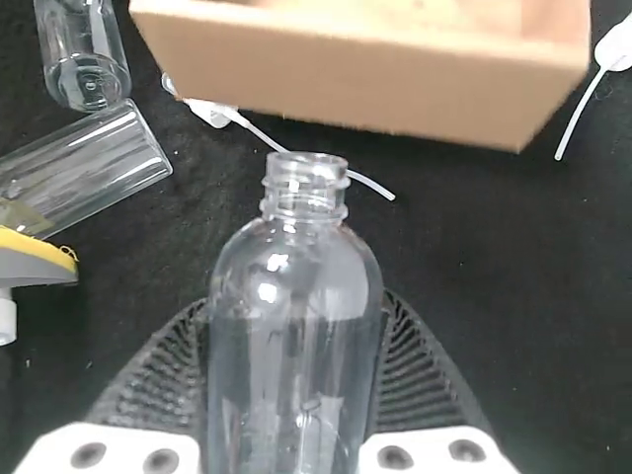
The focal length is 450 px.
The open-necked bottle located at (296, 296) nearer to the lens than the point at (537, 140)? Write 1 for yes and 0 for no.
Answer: 1
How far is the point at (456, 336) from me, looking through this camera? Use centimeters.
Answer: 20.9 centimeters
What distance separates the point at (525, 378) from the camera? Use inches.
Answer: 8.0 inches
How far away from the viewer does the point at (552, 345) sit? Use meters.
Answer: 0.207 meters
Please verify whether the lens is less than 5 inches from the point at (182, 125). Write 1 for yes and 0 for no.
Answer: 0
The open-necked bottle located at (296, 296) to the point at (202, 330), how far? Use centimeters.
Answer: 3.3 centimeters
